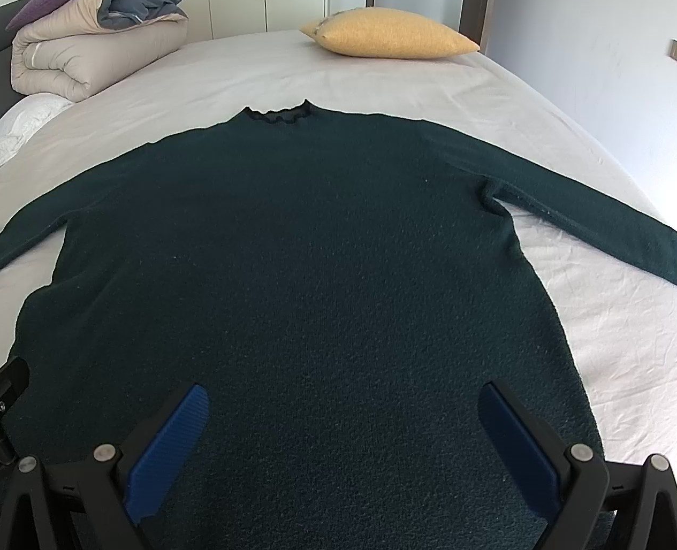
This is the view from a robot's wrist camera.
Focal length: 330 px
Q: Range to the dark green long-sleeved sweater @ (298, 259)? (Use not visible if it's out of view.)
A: 9.6 inches
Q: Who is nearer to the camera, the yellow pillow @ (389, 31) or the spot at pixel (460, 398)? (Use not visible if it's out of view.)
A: the spot at pixel (460, 398)
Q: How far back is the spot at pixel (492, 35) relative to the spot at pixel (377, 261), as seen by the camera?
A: 59.9 inches
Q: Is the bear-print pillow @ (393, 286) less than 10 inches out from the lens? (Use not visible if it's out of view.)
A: not visible
